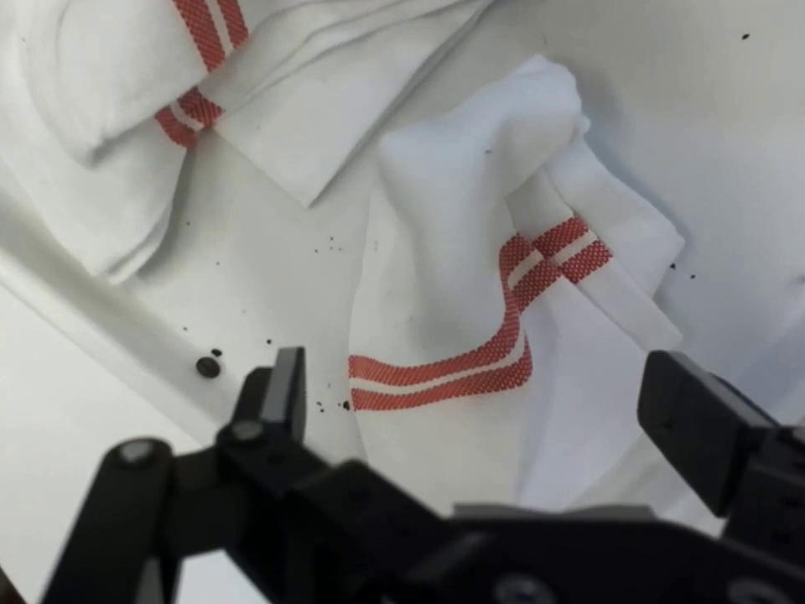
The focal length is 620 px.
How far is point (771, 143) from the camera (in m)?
0.253
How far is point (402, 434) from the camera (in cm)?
25.6
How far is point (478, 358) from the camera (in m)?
0.217
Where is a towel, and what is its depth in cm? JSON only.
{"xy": [494, 363], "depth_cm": 21.7}
